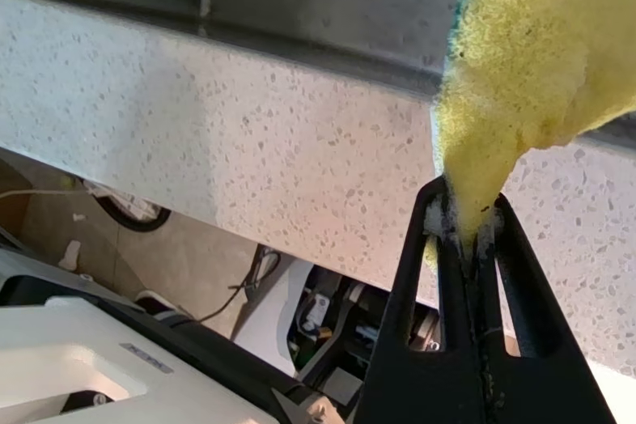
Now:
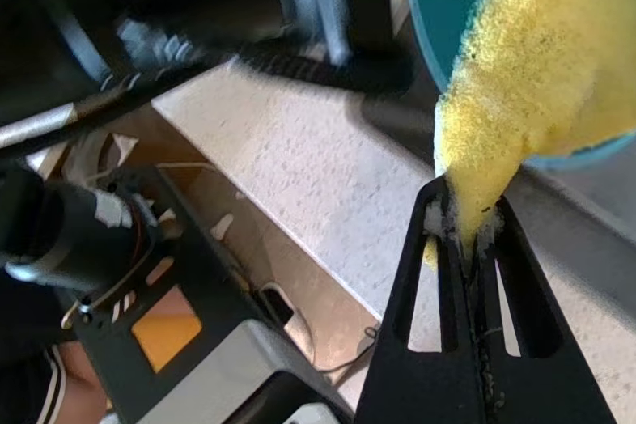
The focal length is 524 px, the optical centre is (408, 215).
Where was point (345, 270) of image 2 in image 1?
[20, 137]
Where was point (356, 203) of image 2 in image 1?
[2, 65]
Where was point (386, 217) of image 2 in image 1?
[31, 64]
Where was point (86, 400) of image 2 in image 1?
out of view
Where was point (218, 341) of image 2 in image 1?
out of view
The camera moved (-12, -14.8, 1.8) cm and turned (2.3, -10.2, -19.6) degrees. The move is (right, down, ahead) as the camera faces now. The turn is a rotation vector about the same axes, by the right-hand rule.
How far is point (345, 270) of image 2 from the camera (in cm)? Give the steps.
Same point in image 1: (20, 137)
Lens distortion: small
Without the rotation = (20, 137) rotated by (-2.3, 10.2, 19.6) degrees = (188, 67)
Parallax in y = 67 - 270 = -203 px
Pixels from centre = 67 - 215 = -148 px
Depth = (focal length × move down - pixels from centre × move ahead) / parallax = (524 × (-14.8) - (-148) × 1.8) / (-203) = (-7755.2 - (-266.4)) / (-203) = -7488.8 / (-203) = 36.9 cm
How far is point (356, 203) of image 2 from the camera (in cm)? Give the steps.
Same point in image 1: (2, 65)
Lens distortion: small
Without the rotation = (2, 65) rotated by (-2.3, 10.2, 19.6) degrees = (196, 3)
Parallax in y = 3 - 203 = -200 px
Pixels from centre = 3 - 215 = -212 px
Depth = (focal length × move down - pixels from centre × move ahead) / parallax = (524 × (-14.8) - (-212) × 1.8) / (-200) = (-7755.2 - (-381.6)) / (-200) = -7373.6 / (-200) = 36.9 cm
